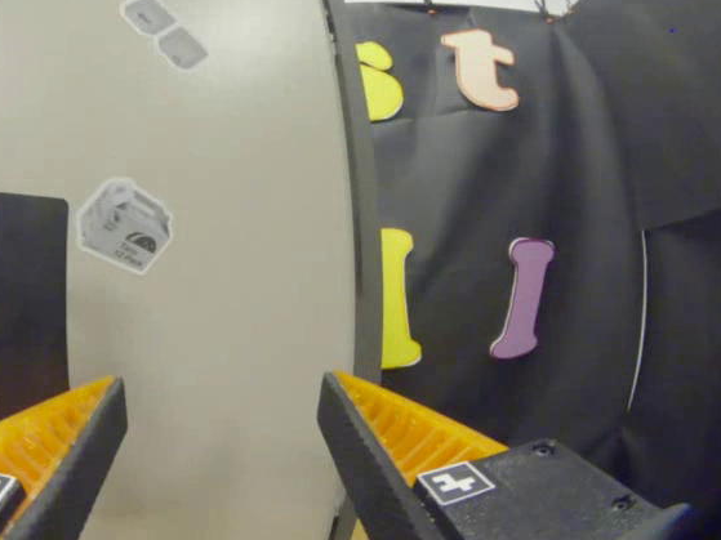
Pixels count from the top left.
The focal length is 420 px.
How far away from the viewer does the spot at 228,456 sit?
That's 9.6 in.
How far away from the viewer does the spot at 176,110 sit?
That's 8.8 in.
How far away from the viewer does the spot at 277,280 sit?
That's 10.4 in.
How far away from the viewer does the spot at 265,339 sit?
That's 10.2 in.
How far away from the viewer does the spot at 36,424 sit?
That's 3.5 in.
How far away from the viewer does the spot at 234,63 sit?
That's 9.7 in.
